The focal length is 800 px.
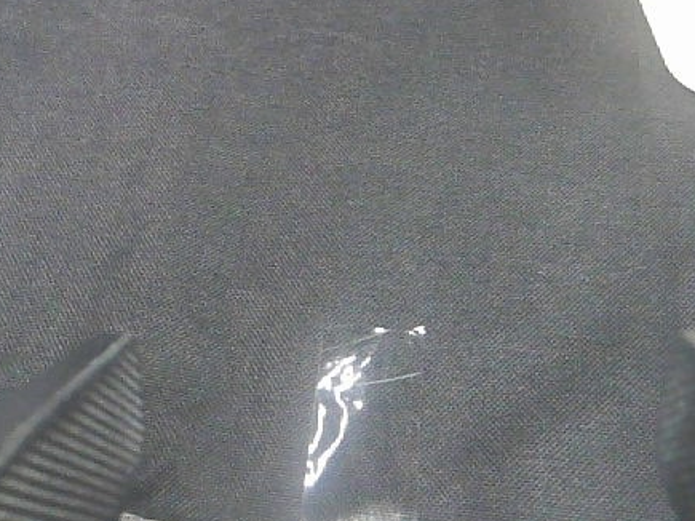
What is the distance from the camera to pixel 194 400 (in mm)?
347

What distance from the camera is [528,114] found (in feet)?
1.341

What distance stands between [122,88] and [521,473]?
0.276m

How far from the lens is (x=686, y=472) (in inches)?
4.42

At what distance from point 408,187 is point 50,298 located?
17.0 cm

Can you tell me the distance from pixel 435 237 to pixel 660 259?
0.345 feet

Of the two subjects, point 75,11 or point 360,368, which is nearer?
point 360,368

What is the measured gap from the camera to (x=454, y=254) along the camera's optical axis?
372mm

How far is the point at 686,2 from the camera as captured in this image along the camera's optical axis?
439 mm

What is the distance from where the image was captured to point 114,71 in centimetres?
43.2

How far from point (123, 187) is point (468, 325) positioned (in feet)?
0.587

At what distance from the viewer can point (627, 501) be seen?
31.9 cm

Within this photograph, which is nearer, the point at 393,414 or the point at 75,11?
the point at 393,414

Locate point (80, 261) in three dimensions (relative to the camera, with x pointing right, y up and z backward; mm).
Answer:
(-121, 0, -378)

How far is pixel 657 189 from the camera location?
38.4 cm

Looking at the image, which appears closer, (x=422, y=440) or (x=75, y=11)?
(x=422, y=440)

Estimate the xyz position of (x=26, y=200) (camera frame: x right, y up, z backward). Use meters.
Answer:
(-0.152, 0.029, -0.394)

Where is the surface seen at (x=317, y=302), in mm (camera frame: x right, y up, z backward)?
(-13, -19, -364)

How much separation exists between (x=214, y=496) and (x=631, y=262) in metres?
0.208

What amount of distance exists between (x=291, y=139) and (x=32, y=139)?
0.129 m

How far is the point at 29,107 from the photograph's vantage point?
421 mm
